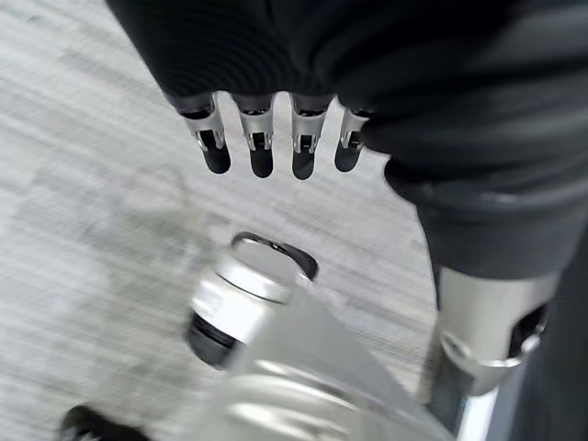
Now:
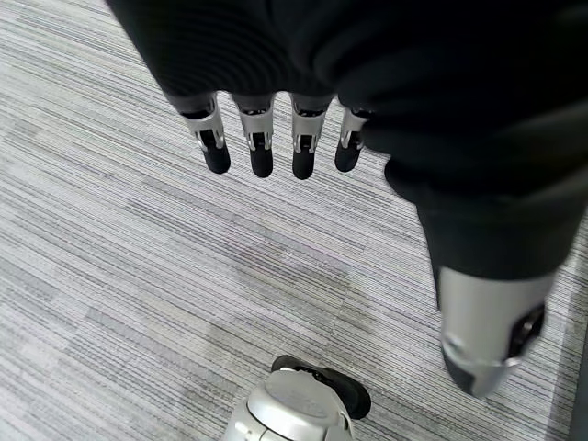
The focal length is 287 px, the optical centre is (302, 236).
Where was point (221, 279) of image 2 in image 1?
[176, 140]
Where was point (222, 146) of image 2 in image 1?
on the gripper
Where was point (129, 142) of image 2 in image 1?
out of view
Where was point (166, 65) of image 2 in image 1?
on the gripper
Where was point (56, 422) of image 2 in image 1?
[11, 279]
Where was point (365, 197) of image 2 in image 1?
hidden
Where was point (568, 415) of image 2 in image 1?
hidden
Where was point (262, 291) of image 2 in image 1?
hidden
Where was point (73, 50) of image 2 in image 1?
out of view
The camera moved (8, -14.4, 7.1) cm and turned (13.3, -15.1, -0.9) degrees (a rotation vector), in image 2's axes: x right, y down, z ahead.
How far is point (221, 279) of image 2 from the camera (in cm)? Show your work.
In image 1: (176, 140)
Lens distortion: small
Corrected for the turn = (176, 140) rotated by (-13.3, 15.1, 0.9) degrees = (263, 213)
Shift in y = 213 - 279 = -66 px
Pixels from centre = 213 - 236 = -23 px
Depth = (focal length * move down - pixels from centre * move ahead) / shift = (287 * (-14.4) - (-23) * 7.1) / (-66) = (-4132.8 - (-163.3)) / (-66) = -3969.5 / (-66) = 60.1 cm
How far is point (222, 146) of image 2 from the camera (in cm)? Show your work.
In image 1: it moves with the camera, so can't triangulate
Depth: about 17.1 cm
